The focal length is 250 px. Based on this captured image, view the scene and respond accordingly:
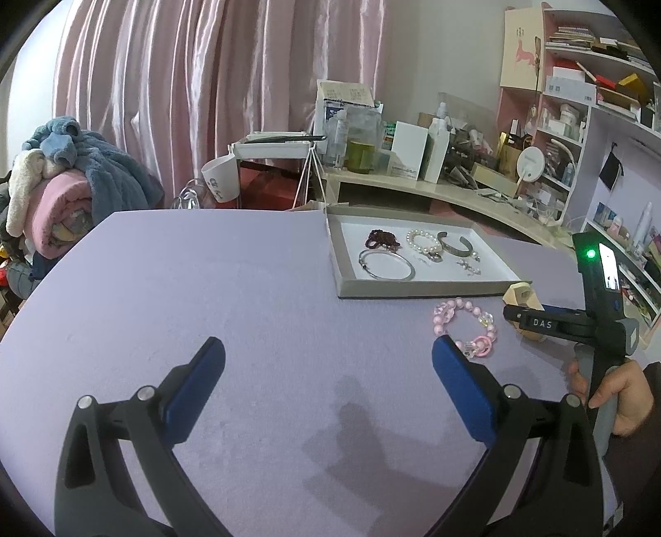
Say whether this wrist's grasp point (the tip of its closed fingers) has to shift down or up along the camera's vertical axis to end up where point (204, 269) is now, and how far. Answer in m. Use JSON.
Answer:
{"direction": "up", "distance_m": 0.035}

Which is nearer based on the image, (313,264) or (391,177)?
(313,264)

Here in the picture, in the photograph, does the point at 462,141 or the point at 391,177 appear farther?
the point at 462,141

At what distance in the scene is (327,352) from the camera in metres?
0.209

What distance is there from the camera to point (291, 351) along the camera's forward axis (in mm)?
206

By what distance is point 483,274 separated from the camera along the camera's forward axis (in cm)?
33.8

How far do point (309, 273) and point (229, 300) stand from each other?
0.320 feet

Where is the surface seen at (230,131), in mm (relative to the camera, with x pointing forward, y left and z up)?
(855, 399, 553)

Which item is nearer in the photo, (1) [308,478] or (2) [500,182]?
(1) [308,478]

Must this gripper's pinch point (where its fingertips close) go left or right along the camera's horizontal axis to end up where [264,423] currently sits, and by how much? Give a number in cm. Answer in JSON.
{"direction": "left", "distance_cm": 4.5}

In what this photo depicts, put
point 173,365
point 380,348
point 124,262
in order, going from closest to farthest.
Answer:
point 173,365 → point 380,348 → point 124,262

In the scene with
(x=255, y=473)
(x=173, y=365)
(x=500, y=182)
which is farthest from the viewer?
(x=500, y=182)

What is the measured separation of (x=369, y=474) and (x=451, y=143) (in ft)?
3.704

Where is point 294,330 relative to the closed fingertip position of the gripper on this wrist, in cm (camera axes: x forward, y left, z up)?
(9.5, 3.2, -2.0)

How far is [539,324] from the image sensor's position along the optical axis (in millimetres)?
177

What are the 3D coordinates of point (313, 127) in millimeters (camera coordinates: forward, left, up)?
(851, 62, 538)

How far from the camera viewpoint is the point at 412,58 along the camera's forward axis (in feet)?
2.537

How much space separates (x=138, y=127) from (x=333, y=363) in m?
1.212

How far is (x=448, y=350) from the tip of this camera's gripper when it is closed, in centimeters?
6.2

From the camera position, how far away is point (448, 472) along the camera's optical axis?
4.85 inches

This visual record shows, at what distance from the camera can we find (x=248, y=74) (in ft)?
2.447

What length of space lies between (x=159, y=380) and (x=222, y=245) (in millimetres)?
206

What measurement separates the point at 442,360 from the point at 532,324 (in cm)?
17.1

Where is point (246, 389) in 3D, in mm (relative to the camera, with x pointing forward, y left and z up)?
(171, 63, -91)

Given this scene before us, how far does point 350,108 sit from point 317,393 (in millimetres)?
791

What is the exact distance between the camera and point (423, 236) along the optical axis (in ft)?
1.346

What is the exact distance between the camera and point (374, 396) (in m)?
0.178
